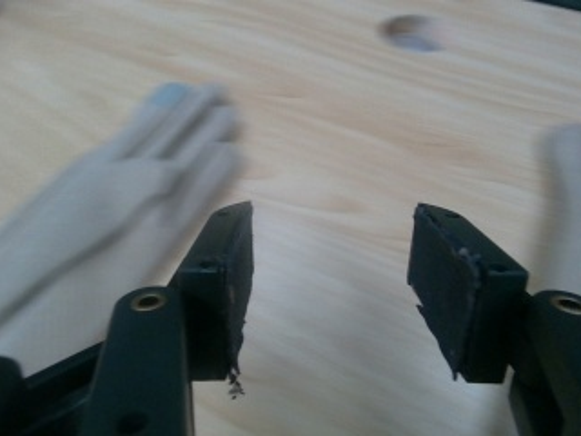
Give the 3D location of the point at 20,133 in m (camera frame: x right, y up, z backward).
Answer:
(-0.160, 0.050, -0.234)

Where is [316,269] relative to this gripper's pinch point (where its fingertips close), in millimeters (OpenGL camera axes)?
(2, -17, -68)

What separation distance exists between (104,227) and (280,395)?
10.5 cm

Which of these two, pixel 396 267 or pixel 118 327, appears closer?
pixel 118 327

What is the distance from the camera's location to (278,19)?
0.983 ft

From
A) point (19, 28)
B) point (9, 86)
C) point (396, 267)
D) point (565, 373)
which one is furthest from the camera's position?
point (19, 28)

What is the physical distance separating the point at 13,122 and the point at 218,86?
126 mm

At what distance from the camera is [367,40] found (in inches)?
11.11

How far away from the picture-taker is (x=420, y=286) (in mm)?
99

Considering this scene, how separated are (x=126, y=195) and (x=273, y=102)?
0.109m

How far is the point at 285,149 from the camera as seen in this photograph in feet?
0.730

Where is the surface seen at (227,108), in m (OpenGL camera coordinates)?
(-0.038, 0.068, -0.243)

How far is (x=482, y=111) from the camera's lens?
238 mm

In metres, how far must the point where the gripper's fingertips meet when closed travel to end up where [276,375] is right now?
0.071

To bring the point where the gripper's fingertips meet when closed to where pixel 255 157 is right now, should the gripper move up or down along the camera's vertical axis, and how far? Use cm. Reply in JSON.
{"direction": "up", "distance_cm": 4.0}

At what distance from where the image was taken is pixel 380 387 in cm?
15.2

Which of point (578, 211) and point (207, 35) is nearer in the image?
point (578, 211)

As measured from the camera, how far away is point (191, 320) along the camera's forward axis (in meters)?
0.075

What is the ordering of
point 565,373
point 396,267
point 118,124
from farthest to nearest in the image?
point 118,124 → point 396,267 → point 565,373

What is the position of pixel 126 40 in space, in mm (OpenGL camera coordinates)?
(-119, 129, -285)

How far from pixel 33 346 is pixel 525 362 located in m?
0.177

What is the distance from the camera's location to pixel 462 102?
244 mm

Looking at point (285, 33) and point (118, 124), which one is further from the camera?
point (285, 33)

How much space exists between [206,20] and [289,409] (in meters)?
0.275

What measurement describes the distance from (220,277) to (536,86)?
26.6 cm

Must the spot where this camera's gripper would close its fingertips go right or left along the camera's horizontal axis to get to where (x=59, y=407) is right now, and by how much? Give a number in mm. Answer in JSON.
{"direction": "left", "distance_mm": 46}

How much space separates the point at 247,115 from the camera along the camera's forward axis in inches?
9.41
